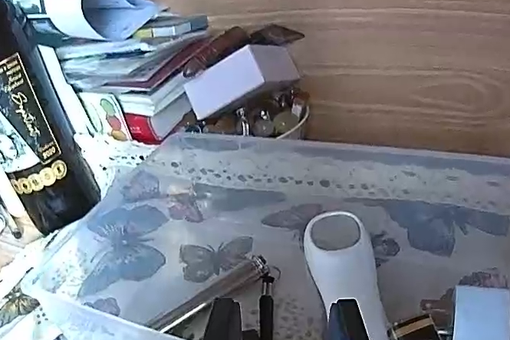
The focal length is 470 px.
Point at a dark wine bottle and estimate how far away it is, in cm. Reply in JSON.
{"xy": [22, 116], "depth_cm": 33.4}
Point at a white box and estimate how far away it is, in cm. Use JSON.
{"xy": [248, 71], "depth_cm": 35.7}
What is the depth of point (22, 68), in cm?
32.4
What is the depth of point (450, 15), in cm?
33.1
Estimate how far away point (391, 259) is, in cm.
29.6
